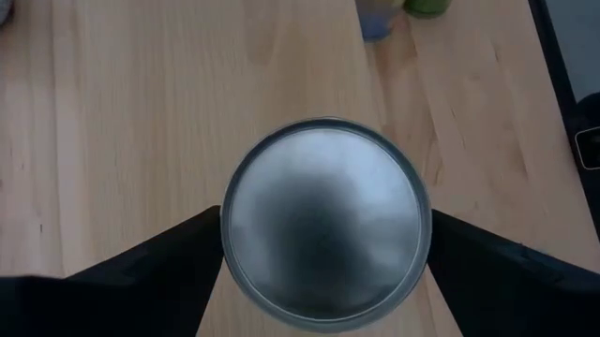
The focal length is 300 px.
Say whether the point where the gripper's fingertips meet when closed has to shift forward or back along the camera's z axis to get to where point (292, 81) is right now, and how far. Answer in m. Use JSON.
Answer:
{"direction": "forward", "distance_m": 0.095}

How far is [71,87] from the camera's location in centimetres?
36.2

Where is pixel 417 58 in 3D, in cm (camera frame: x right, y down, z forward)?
(13.9, -13.6, 36.3)

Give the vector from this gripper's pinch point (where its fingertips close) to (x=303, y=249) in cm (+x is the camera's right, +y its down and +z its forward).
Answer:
(-1.0, 0.6, -1.3)

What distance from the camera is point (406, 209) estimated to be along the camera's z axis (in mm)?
96

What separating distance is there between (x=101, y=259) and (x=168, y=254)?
0.160 meters

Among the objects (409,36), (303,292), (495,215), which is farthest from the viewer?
(409,36)

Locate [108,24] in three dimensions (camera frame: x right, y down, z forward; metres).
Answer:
(-0.138, -0.104, 0.213)

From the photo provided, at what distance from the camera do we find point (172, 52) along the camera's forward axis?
20.9cm

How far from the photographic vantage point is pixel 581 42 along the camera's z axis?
0.363 metres

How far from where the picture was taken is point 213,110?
0.665ft

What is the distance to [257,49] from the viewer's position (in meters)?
0.208

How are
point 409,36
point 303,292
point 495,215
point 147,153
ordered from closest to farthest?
point 303,292
point 147,153
point 495,215
point 409,36

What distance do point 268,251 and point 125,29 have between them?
20.6 centimetres

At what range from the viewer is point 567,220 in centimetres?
33.8

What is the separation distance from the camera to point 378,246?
95mm

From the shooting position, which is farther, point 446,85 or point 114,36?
point 446,85

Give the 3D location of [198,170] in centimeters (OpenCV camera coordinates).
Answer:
(-6.7, 0.0, 19.7)

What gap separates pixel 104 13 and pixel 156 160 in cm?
11.6

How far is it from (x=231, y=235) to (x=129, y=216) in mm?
131

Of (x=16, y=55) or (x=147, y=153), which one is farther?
(x=16, y=55)

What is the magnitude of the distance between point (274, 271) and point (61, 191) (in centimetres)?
36.6

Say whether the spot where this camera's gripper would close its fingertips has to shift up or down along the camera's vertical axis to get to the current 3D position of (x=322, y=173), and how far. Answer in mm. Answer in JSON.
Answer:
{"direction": "up", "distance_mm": 18}

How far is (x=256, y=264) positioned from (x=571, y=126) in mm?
420

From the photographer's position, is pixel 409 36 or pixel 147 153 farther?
pixel 409 36

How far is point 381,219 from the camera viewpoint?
0.097 meters

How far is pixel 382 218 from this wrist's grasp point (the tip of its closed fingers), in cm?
2.1
